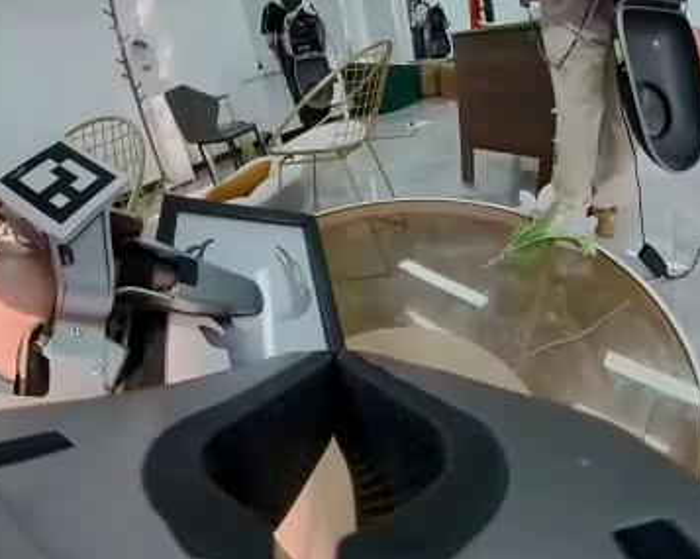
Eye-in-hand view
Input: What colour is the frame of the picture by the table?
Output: The picture frame is black.
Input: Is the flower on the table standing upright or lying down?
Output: The flower is lying down on the tabletop.
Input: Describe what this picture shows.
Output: A gripper's-eye view of a room shows a round glass-topped table with a white flower on it, a framed picture held at its left edge by another gripper with a square marker, and chairs, a desk and people in the background.
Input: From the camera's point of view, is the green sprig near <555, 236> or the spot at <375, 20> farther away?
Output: In terms of distance to the camera, between the spot at <375, 20> and the green sprig near <555, 236> the larger belongs to the spot at <375, 20>.
